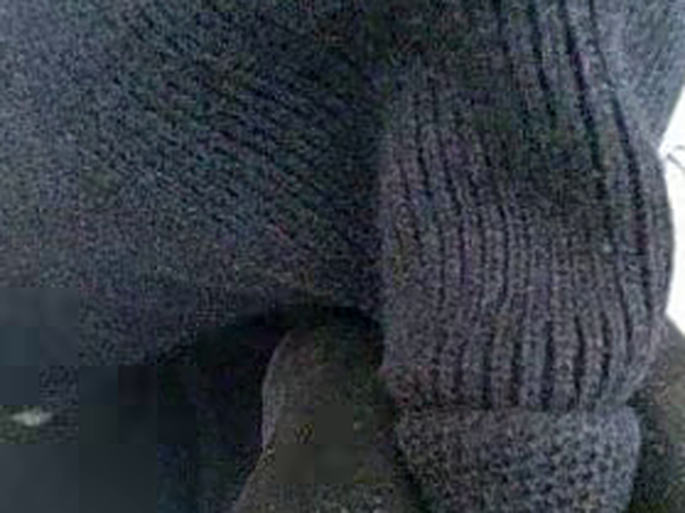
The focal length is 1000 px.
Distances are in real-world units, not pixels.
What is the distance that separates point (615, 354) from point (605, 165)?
0.039 feet

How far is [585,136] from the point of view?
60mm

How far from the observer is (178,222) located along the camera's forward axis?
0.078 m

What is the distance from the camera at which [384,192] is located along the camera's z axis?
68 mm

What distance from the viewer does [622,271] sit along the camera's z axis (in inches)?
2.43

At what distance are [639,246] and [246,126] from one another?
0.028 metres

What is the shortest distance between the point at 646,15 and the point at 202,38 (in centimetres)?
2.9

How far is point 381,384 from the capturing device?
0.228ft

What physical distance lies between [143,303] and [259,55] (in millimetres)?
31

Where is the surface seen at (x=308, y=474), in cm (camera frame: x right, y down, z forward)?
(-0.2, 1.4, 6.3)

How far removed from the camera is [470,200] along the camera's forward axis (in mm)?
63

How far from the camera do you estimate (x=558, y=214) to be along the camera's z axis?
0.062 metres

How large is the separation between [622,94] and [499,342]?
0.017 metres

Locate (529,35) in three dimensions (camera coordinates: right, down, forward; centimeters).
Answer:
(1.1, -1.3, 5.9)

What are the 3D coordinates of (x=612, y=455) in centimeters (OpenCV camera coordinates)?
(1.7, 1.3, 6.2)

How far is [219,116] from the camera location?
0.233 feet

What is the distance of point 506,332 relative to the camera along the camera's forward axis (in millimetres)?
62
